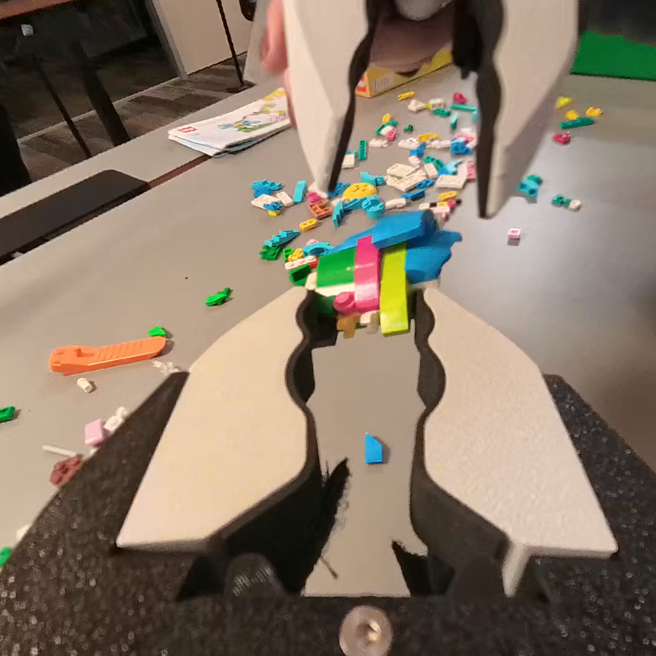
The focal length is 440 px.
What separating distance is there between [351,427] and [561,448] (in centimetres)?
16.3

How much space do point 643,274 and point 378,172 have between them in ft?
0.844

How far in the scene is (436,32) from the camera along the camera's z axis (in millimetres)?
181

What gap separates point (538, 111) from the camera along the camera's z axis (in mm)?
124

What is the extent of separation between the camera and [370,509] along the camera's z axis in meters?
0.199

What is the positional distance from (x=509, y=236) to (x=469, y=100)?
12.16 inches

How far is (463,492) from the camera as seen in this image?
6.8cm

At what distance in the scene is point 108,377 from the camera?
0.969ft

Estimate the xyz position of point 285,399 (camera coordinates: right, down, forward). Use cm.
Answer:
(-0.8, 1.4, 8.8)

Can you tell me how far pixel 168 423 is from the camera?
0.084 metres

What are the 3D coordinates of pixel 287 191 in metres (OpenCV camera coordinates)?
(-0.039, -0.136, 0.445)

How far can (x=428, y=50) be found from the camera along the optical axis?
189 millimetres

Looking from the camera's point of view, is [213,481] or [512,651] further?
[213,481]

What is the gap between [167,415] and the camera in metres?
0.085

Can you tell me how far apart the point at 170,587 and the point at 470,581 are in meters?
0.039

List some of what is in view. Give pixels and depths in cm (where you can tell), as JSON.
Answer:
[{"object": "booklet", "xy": [227, 131], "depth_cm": 57.3}, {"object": "green baseplate", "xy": [645, 57]}, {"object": "orange brick separator", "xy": [107, 355], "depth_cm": 30.2}]
